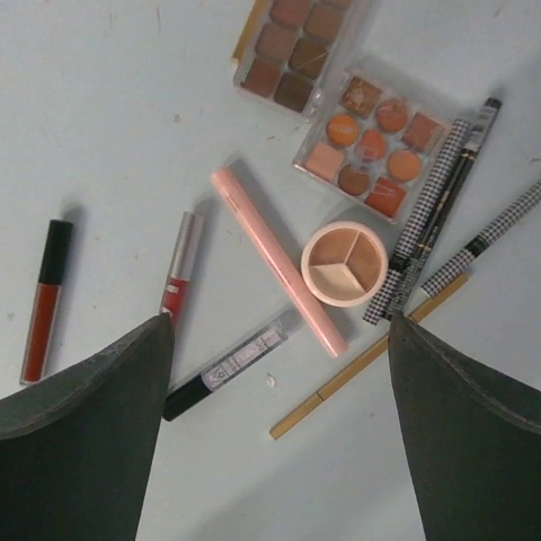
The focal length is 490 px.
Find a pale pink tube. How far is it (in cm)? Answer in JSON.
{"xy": [277, 259], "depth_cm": 28.4}
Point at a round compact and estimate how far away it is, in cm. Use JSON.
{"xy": [344, 264], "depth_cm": 28.0}
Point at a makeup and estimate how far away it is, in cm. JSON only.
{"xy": [62, 228], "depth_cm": 28.7}
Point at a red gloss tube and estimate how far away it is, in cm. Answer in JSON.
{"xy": [191, 224], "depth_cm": 28.3}
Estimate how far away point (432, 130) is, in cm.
27.8
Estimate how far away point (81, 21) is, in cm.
28.5
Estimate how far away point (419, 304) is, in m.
0.294
